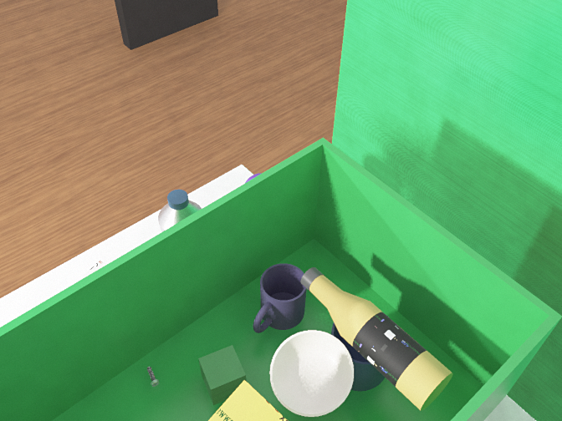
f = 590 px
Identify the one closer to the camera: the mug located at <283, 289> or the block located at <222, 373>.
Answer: Closer: the block
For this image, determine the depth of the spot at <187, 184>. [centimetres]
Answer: 223.5 centimeters from the camera.
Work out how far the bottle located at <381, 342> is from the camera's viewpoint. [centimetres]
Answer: Close to 72.4 centimeters.
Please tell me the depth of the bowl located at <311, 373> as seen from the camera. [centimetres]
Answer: 78.1 centimeters from the camera.
